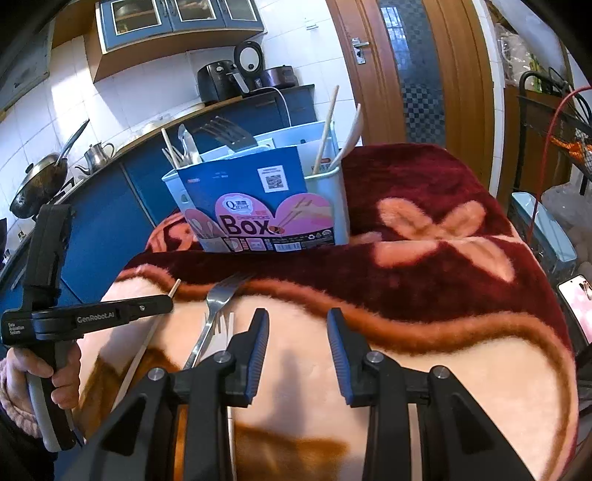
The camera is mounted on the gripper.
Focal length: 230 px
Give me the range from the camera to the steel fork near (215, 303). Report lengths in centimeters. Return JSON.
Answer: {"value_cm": 18.2}
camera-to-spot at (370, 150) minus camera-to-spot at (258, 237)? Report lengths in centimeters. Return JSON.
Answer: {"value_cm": 18.1}
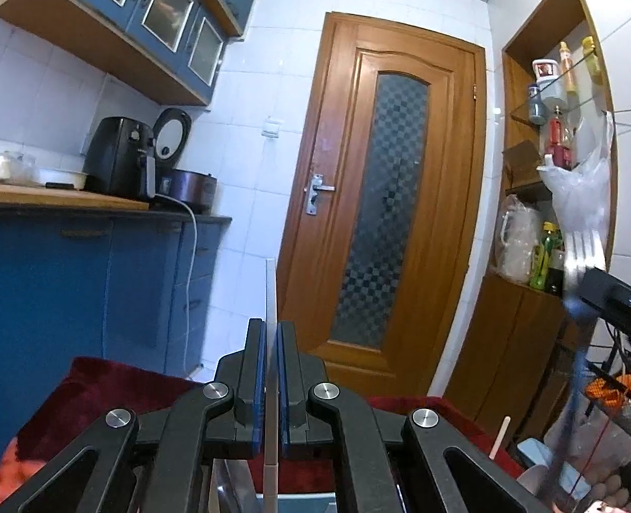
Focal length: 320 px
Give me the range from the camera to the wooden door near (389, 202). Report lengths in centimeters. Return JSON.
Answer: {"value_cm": 135.3}
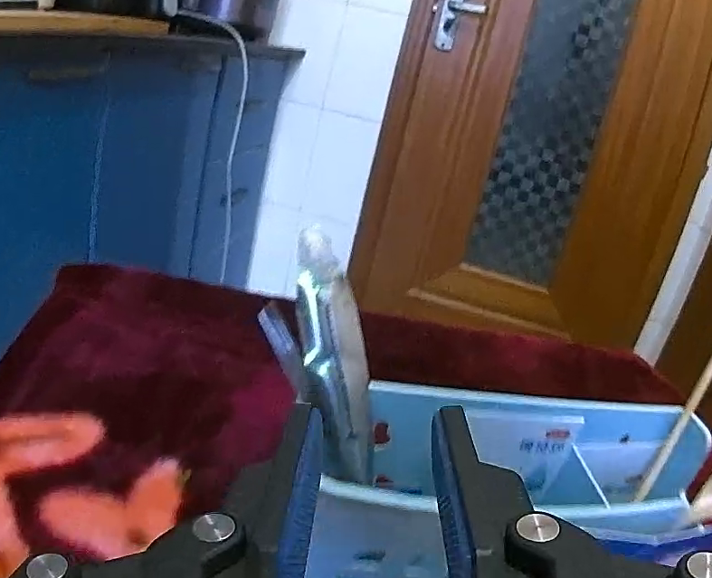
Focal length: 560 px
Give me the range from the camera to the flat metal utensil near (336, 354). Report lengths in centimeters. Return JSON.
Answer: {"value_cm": 20.2}
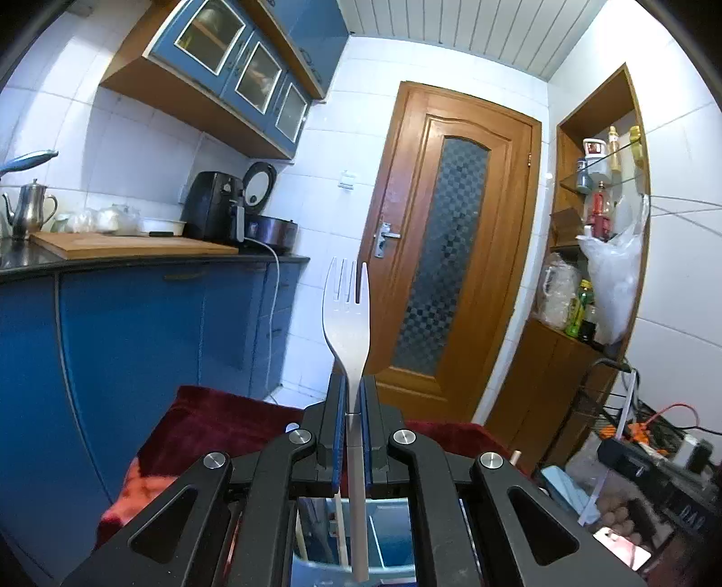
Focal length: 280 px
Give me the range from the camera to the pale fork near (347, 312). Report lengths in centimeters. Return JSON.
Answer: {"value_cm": 13.9}
